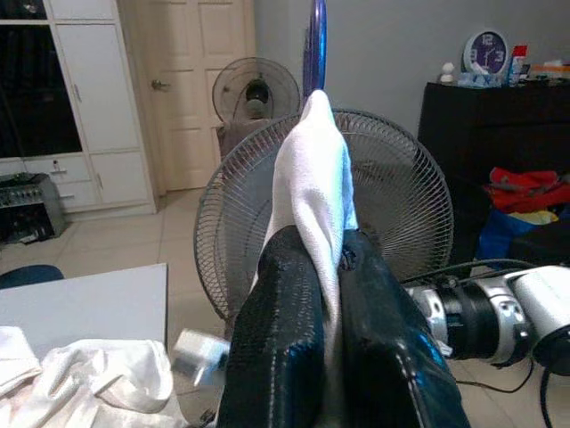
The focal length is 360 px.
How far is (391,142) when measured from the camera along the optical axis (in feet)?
1.940

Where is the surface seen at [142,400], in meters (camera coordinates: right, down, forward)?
(-0.145, 0.181, 0.358)

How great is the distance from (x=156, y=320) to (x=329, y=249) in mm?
510

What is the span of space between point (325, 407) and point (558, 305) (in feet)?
0.970

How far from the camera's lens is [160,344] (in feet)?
1.481

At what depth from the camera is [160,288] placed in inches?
22.69

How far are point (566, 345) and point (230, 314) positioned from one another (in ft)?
1.699

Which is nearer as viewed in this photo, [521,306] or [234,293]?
[521,306]

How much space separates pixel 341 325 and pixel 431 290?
0.254 metres

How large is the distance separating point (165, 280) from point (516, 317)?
49.4 cm

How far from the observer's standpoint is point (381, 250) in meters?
0.634

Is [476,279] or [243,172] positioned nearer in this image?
[476,279]

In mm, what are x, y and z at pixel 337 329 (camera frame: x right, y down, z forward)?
(9, 20, 66)

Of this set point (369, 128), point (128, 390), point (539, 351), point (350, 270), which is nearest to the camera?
point (350, 270)

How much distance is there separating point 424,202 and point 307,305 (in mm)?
617

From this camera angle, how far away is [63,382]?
32.9 cm

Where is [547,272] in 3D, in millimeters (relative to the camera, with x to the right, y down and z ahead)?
(221, 44, 299)

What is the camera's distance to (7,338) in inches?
14.22

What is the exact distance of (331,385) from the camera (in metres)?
0.064

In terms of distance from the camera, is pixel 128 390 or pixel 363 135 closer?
pixel 128 390

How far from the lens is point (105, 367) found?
1.224 ft

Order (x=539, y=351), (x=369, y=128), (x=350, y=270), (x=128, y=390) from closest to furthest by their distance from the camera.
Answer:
1. (x=350, y=270)
2. (x=539, y=351)
3. (x=128, y=390)
4. (x=369, y=128)

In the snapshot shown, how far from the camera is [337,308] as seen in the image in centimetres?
6.7
